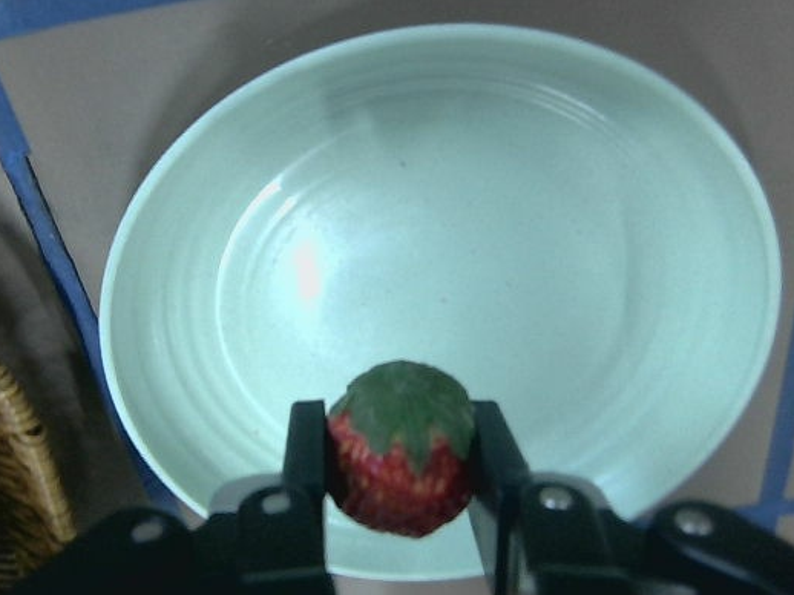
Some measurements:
[request] Is the gripper pointing at the plate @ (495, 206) tightly enough, meaning within 2 cm? Return a boolean.
[reply] False
[request] How far does the arm still need to advance before the fingertips are even with the plate in centimetres? Roughly is fine. Just the number.
[reply] 6
[request] What's the camera's distance to the strawberry @ (400, 425) in centimetres? Roughly is fine. Just the number.
[reply] 13
